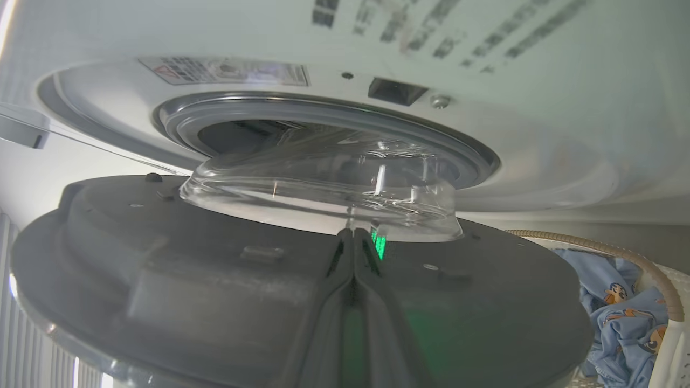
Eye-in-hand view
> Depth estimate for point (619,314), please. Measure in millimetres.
About 308 millimetres from the camera.
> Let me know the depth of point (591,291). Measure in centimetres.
It's roughly 38.4 centimetres from the lens.
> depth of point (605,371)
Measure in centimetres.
The depth is 29.5 centimetres.
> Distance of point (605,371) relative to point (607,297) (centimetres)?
The distance is about 11.2 centimetres.
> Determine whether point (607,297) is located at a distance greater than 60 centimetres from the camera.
No
